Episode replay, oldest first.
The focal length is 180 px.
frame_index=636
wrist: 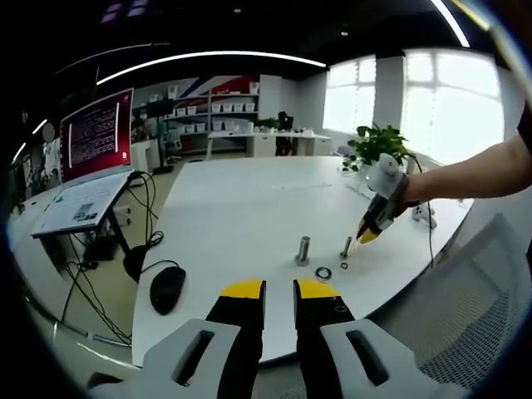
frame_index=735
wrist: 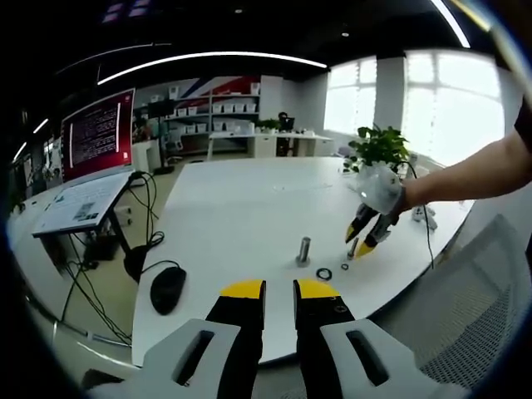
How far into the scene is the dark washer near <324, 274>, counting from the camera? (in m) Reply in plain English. The distance between the lens and the dark washer near <324, 274> is 0.350 metres.
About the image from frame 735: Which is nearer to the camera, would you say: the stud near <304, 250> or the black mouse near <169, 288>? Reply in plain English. Between the stud near <304, 250> and the black mouse near <169, 288>, the one more in the foreground is the black mouse.
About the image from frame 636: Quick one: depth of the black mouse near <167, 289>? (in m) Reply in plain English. In camera coordinates, the black mouse near <167, 289> has a depth of 0.250 metres.
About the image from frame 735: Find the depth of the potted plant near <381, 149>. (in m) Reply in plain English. The potted plant near <381, 149> is at a depth of 0.909 metres.
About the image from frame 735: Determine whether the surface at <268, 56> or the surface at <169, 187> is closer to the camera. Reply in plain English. The surface at <268, 56> and the surface at <169, 187> differ in depth, and the closer of them is the surface at <169, 187>.
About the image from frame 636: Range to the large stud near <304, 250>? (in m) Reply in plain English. The camera is separated from the large stud near <304, 250> by 0.361 metres.
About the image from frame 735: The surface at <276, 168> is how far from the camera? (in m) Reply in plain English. The camera is separated from the surface at <276, 168> by 1.047 metres.
